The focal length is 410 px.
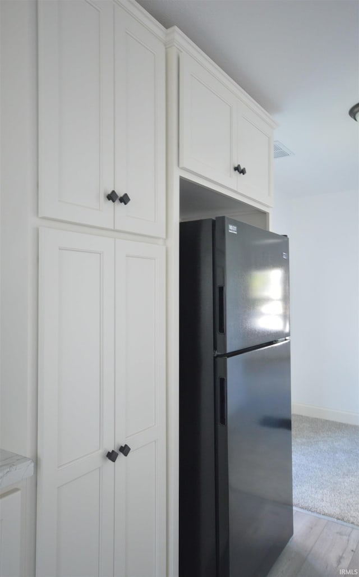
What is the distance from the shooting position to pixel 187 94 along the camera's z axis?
1.66m

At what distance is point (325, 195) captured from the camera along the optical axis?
4605mm

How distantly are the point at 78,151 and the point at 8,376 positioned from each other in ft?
2.25

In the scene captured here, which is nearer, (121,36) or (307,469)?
(121,36)

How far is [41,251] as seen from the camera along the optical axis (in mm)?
1107

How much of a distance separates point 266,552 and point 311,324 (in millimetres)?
3082

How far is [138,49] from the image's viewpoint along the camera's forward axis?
58.3 inches

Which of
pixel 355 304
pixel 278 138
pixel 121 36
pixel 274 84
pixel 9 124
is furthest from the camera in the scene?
pixel 355 304

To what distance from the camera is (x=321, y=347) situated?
462 centimetres

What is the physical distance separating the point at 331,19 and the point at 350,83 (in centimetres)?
58

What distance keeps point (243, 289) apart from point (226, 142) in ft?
2.34

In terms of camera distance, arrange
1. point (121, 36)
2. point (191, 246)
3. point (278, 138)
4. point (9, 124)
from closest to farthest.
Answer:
1. point (9, 124)
2. point (121, 36)
3. point (191, 246)
4. point (278, 138)

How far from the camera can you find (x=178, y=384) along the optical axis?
1.63m

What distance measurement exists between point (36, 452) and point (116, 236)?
706 millimetres

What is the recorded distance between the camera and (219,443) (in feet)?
5.31

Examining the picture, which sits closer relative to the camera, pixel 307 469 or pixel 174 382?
pixel 174 382

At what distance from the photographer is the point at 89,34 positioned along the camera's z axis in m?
1.27

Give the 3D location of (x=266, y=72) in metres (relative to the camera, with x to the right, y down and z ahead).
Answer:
(0.43, -1.06, 2.00)

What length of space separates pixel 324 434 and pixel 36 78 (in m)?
3.99

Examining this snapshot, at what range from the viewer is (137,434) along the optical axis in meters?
1.45

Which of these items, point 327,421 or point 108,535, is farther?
point 327,421

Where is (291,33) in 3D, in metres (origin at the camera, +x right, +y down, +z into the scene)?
(0.47, -1.06, 1.70)

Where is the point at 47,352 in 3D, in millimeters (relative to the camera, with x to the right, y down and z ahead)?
(-363, 176, 1120)
